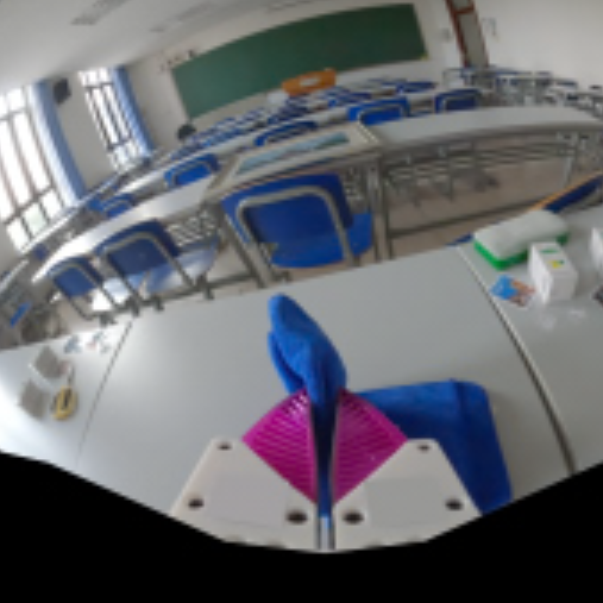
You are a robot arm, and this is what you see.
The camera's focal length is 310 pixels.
Between the blue towel seen at 426,426 and the white table seen at 194,372, the greater distance from the camera belongs to the white table.
The green-and-white box seen at 519,237 lies at roughly 0.4 m from the camera.
Seen from the camera, the green chalkboard seen at 297,51 lies at a depth of 4.9 m.
Looking at the spot at pixel 494,208 and the spot at pixel 73,330, what sits nearer the lens is the spot at pixel 494,208.
In camera coordinates, the spot at pixel 212,98 has a depth of 5.6 m.
Of the spot at pixel 437,73 and the spot at pixel 233,12, the lower depth value goes to the spot at pixel 233,12.
